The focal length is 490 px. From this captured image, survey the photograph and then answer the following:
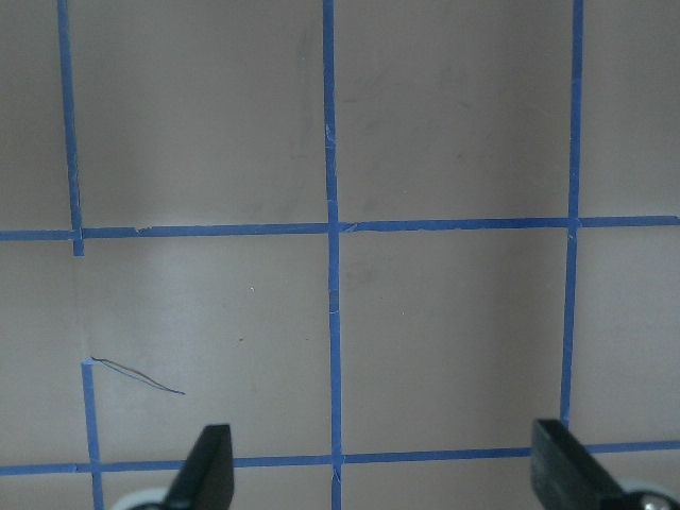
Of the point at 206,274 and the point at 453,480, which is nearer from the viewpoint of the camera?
the point at 206,274

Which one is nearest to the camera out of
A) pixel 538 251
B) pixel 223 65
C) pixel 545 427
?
pixel 545 427

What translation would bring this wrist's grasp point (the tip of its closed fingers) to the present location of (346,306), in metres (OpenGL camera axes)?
(-0.007, 0.006, -0.332)

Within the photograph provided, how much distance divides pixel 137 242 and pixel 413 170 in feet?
0.90

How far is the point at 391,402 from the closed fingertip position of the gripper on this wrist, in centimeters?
36.0

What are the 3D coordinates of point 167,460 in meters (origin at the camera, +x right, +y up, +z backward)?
(-0.179, -0.210, -0.505)

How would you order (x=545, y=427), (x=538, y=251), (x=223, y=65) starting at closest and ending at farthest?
(x=545, y=427) → (x=223, y=65) → (x=538, y=251)

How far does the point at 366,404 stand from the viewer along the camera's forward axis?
0.51 m

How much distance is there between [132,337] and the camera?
48.8 centimetres

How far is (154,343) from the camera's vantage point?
490mm

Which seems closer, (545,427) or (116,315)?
(545,427)

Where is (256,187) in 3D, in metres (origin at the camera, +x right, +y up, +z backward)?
(-0.082, 0.065, -0.475)

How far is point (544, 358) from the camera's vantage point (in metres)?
0.51

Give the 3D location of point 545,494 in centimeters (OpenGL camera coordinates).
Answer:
(5.6, -6.6, -13.6)

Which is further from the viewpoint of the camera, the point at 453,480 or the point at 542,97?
the point at 453,480

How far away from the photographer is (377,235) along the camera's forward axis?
0.48 m

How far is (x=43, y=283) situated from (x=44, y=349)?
0.07 metres

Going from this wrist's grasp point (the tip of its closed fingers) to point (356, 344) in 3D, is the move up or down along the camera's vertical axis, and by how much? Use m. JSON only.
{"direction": "down", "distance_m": 0.033}

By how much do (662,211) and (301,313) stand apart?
0.38 metres

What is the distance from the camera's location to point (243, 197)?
475 millimetres

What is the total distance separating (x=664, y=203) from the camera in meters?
0.49

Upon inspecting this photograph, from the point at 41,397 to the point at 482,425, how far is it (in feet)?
1.47

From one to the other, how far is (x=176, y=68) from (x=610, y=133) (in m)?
0.42

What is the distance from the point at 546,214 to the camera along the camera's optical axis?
0.49m

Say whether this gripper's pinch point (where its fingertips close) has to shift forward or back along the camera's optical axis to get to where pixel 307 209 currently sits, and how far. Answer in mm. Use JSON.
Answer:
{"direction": "forward", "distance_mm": 319}

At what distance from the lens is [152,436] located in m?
0.50

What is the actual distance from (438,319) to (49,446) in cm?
41.4
